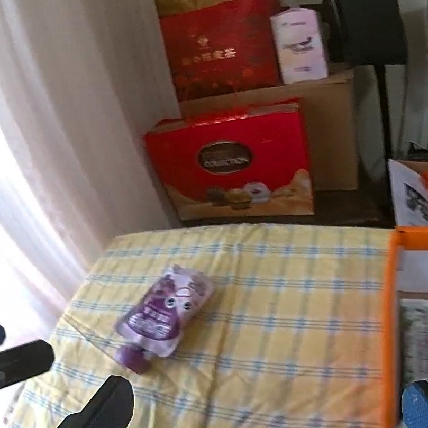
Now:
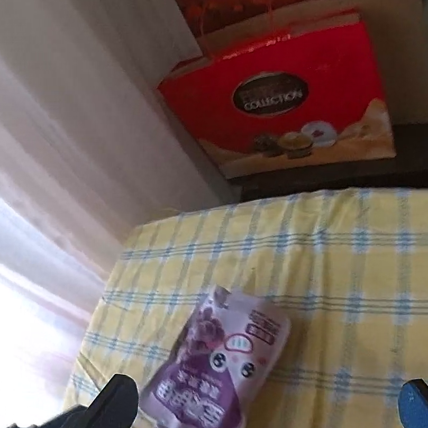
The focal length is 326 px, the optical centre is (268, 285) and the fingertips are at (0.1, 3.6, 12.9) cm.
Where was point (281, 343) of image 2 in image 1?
[207, 296]
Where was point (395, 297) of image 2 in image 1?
[275, 278]
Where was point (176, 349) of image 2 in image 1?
[144, 299]
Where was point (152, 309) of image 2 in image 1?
[125, 285]
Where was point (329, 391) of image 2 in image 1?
[232, 324]
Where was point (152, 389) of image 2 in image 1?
[125, 320]
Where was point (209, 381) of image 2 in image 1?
[163, 313]
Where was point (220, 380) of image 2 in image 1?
[170, 312]
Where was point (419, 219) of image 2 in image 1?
[298, 240]
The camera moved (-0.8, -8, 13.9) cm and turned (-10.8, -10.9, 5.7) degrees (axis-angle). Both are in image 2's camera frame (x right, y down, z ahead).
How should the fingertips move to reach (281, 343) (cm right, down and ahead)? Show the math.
In image 1: (207, 296)
Lens distortion: small
With the camera's turn undone = (207, 296) rotated by (10.8, 10.9, -5.7) degrees = (268, 237)
Shift in y = 237 - 343 = -106 px
Pixels from centre = 237 - 285 = -48 px
Depth = (focal length · move down - pixels from centre · move ahead) / shift = (326 · (-8) - (-48) · 13.9) / (-106) = (-2608 - (-667.2)) / (-106) = -1940.8 / (-106) = 18.3 cm
Right of the camera = (x - centre x) · depth / focal length = (281 - 268) · 18.3 / 326 = 0.7 cm
Down from the camera = (y - centre y) · depth / focal length = (343 - 285) · 18.3 / 326 = 3.3 cm
From the fingertips = (right, down, depth) - fingertips = (0.7, 3.3, 18.3) - (0.1, 3.6, 12.9) = (0.6, -0.3, 5.4) cm
Between the fingers? no
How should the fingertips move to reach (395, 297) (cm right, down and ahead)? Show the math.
In image 1: (275, 278)
Lens distortion: small
With the camera's turn undone = (275, 278) rotated by (10.8, 10.9, -5.7) degrees = (335, 211)
Shift in y = 211 - 297 = -86 px
Pixels from centre = 211 - 285 = -74 px
Depth = (focal length · move down - pixels from centre · move ahead) / shift = (326 · (-8) - (-74) · 13.9) / (-86) = (-2608 - (-1028.6)) / (-86) = -1579.4 / (-86) = 18.4 cm
Right of the camera ≈ 7.6 cm
Down from the camera ≈ 0.7 cm
From the fingertips = (right, down, depth) - fingertips = (7.6, 0.7, 18.4) - (0.1, 3.6, 12.9) = (7.5, -2.9, 5.5) cm
Between the fingers? no
